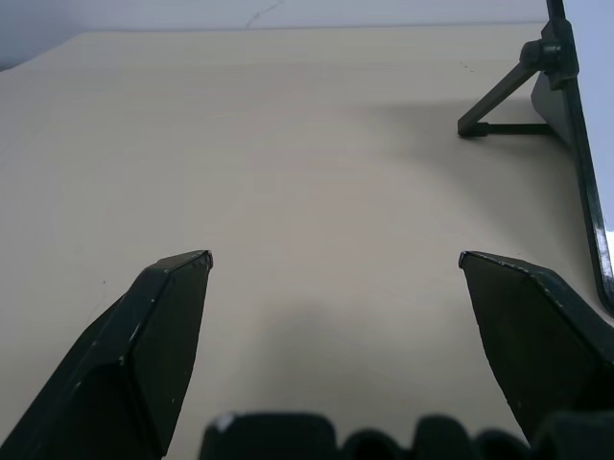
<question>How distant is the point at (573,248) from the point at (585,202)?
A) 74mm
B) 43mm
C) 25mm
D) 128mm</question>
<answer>C) 25mm</answer>
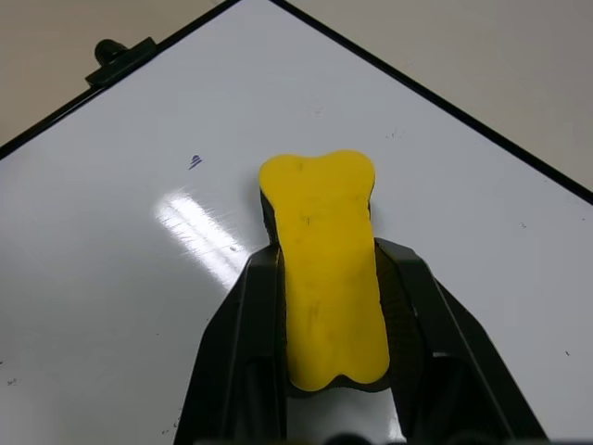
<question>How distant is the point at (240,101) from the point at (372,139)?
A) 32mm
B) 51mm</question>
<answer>B) 51mm</answer>
